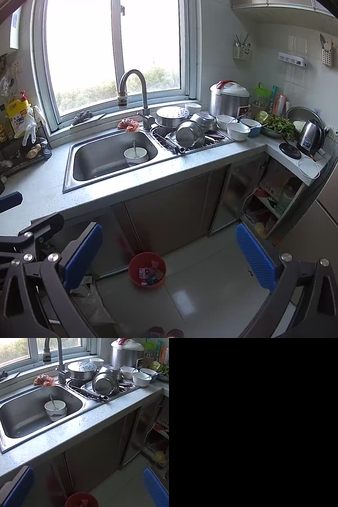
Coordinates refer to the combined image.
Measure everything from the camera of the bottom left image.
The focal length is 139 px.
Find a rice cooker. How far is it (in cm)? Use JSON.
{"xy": [127, 351], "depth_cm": 83.3}
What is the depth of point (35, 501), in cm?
59.8
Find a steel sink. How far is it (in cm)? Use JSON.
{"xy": [22, 419], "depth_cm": 80.6}
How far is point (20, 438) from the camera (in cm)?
46.4
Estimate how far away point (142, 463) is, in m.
1.253
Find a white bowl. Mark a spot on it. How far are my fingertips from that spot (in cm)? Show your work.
Where the fingertips would meet: pixel (87, 462), depth ≈ 13.1 cm
White bowl: pixel (53, 411), depth ≈ 74.7 cm
Ahead = object depth - fingertip depth = 74.7 - 13.1 = 61.6 cm
Right of the fingertips ≈ -18.7 cm
Down from the fingertips ≈ -11.9 cm
Distance = sqrt(ahead^2 + right^2 + down^2) = sqrt(61.6^2 + (-18.7)^2 + (-11.9)^2) = 65.5 cm
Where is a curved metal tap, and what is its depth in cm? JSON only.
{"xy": [60, 350], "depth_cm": 68.2}
